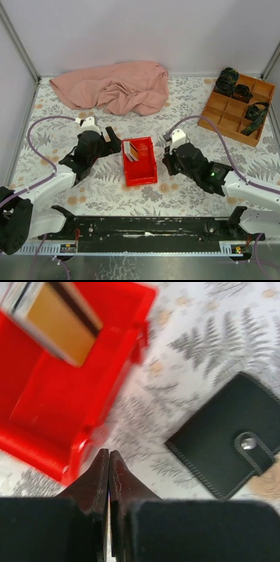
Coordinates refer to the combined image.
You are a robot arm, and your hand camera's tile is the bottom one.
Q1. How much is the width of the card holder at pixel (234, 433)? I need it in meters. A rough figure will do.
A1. About 0.11 meters

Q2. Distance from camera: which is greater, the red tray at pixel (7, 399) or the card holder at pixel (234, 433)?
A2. The red tray

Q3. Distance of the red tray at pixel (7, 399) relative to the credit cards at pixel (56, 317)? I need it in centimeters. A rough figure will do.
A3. About 10 centimeters

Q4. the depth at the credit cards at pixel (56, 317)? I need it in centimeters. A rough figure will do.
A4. About 22 centimeters

